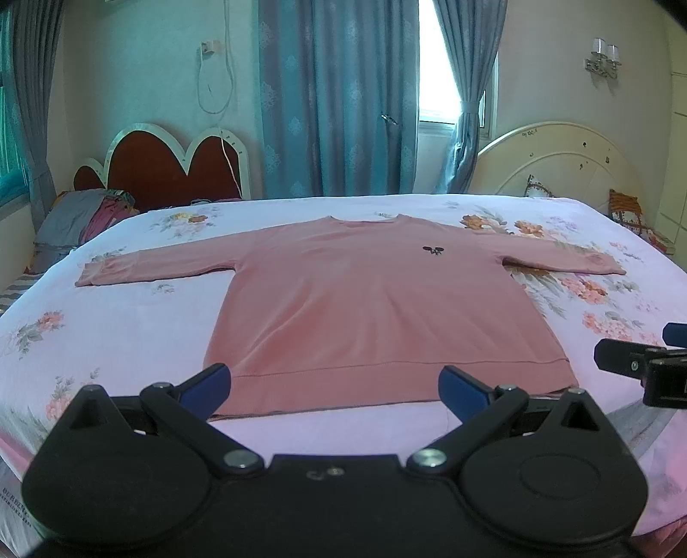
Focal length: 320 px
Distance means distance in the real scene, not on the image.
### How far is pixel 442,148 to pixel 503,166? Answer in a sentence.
A string stretched from pixel 442,148 to pixel 503,166 would measure 0.4 metres.

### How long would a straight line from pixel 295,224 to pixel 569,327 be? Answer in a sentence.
The segment joining pixel 295,224 and pixel 569,327 has a length of 0.6 metres.

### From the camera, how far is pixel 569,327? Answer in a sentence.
Relative to the camera, pixel 569,327 sits at a depth of 0.4 metres.

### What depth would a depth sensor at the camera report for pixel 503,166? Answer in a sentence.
The distance between the camera and pixel 503,166 comes out to 1.7 metres.

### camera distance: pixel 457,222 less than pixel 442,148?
Yes

